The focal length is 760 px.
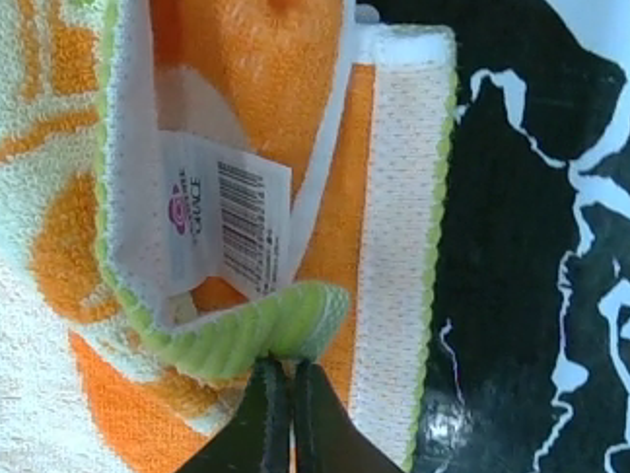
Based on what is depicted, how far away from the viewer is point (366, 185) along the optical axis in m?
0.15

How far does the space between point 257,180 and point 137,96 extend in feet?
0.08

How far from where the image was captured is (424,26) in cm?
14.4

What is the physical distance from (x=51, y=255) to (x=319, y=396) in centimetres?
5.4

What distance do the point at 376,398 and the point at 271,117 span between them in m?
0.06

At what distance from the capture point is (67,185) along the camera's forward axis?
132 mm

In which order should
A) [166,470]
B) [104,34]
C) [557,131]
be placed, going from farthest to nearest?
[166,470] > [557,131] > [104,34]

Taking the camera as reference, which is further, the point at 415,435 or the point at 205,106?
the point at 415,435

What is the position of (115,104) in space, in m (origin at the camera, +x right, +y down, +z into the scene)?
(-0.032, -0.021, 0.122)

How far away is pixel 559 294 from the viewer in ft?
0.50

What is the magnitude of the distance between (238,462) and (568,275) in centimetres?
8.6

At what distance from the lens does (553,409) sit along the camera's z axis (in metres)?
0.16

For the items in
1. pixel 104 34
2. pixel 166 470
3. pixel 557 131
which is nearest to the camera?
pixel 104 34

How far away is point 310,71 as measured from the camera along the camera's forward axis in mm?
132

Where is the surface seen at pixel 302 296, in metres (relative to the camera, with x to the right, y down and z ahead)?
(-0.002, 0.011, 0.137)

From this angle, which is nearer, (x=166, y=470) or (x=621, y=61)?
(x=621, y=61)

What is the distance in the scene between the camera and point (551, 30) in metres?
0.14

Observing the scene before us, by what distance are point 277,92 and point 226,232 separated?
27mm

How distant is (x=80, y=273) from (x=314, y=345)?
1.75 inches

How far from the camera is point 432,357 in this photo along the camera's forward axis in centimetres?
16.1

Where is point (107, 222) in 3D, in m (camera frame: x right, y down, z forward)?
(-0.033, -0.002, 0.122)

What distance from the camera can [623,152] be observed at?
0.14m
